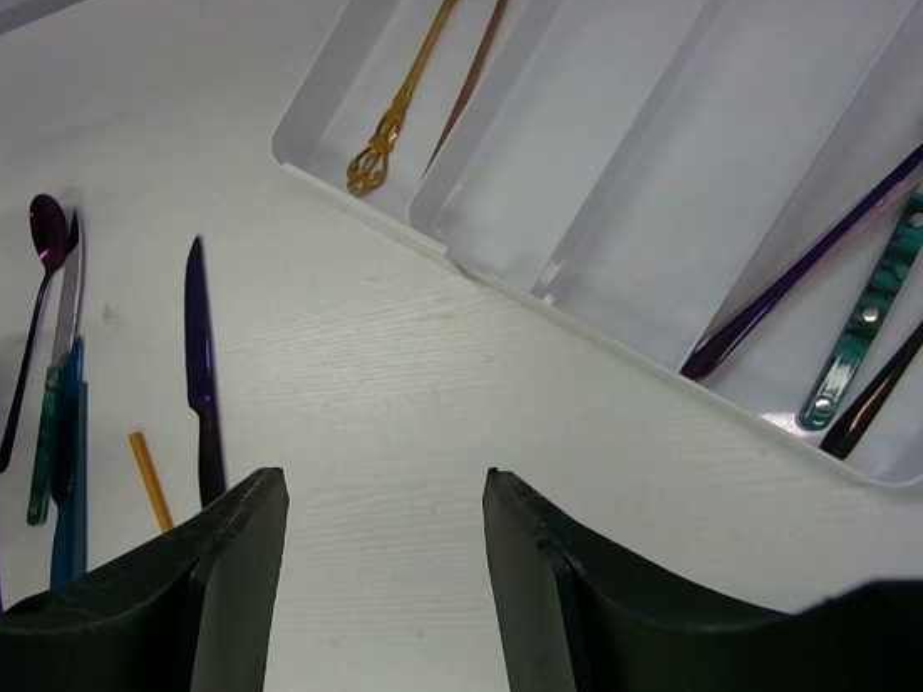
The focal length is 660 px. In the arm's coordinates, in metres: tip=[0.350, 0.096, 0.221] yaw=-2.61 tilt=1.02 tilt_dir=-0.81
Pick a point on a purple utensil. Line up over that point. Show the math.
Purple utensil: at (799, 268)
Where the gripper would land: (530, 477)
Gap right in the image: about 0.130 m
Gap up in the image: about 0.097 m
Image right, in the arm's axes = (cos(yaw), sin(yaw)) = (cos(-2.61), sin(-2.61)) = (-0.862, -0.507)
Image up, in the arm's axes = (-sin(yaw), cos(yaw)) = (0.507, -0.862)
Move = gap right * image right + gap up * image up = 0.130 * (-0.862, -0.507) + 0.097 * (0.507, -0.862) = (-0.063, -0.150) m
New position = tip + move = (0.350, 0.096) + (-0.063, -0.150) = (0.287, -0.054) m
Length of the move = sqrt((-0.063)^2 + (-0.150)^2) = 0.163 m
Lined up before the move (within 0.02 m)? 0.163 >= 0.02, so no
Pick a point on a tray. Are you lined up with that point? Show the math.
Tray: at (402, 227)
Where the gripper would land: (530, 477)
Gap right in the image: about -0.056 m
Gap up in the image: about 0.133 m
Image right, in the arm's axes = (cos(yaw), sin(yaw)) = (cos(-2.61), sin(-2.61)) = (-0.862, -0.507)
Image up, in the arm's axes = (-sin(yaw), cos(yaw)) = (0.507, -0.862)
Move = gap right * image right + gap up * image up = -0.056 * (-0.862, -0.507) + 0.133 * (0.507, -0.862) = (0.116, -0.086) m
New position = tip + move = (0.350, 0.096) + (0.116, -0.086) = (0.466, 0.010) m
Length of the move = sqrt(0.116^2 + (-0.086)^2) = 0.144 m
Lined up (within 0.02 m)? 0.144 >= 0.02, so no
